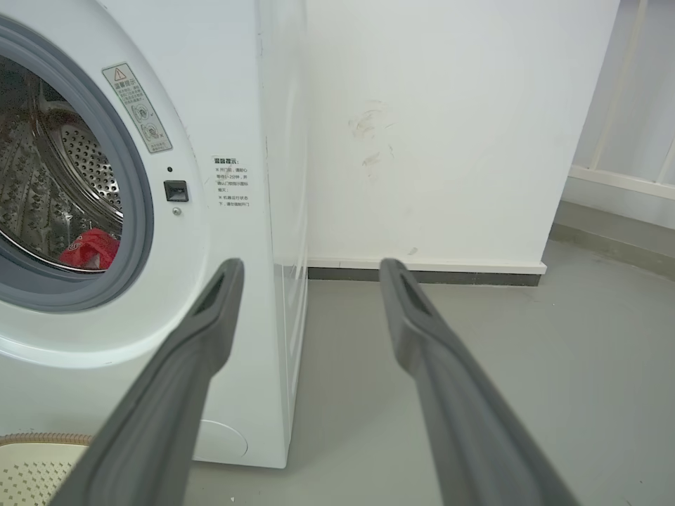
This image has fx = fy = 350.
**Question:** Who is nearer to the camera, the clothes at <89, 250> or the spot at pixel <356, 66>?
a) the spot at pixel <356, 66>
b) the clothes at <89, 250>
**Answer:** b)

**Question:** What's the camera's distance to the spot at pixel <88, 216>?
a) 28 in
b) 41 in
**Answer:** a)

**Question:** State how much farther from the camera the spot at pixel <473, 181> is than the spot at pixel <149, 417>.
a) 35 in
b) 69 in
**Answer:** a)

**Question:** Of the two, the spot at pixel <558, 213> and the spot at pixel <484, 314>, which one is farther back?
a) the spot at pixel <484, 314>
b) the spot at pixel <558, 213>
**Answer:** b)

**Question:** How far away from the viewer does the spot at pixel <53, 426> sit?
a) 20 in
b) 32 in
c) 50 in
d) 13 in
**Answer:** a)

